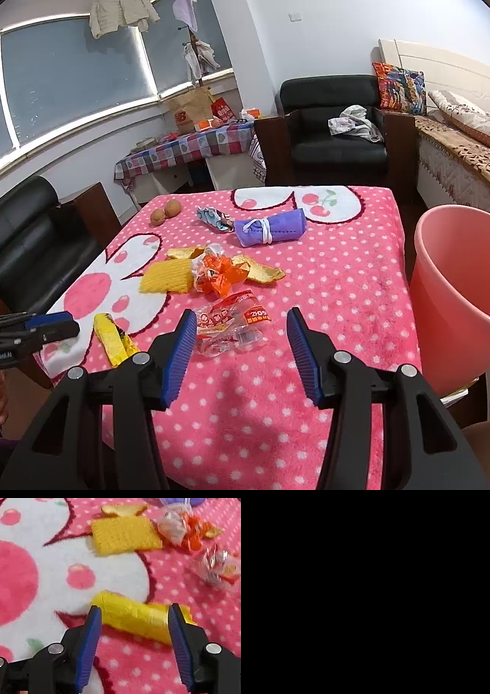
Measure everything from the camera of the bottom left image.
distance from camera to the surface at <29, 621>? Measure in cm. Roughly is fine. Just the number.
17
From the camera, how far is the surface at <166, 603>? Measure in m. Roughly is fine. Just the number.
0.21
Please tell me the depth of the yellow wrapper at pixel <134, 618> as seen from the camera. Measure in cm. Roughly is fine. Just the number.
16
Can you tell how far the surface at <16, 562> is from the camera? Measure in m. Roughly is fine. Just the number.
0.20
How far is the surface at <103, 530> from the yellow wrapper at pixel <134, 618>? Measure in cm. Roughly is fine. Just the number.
12
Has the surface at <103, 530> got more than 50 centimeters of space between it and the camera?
Nope.
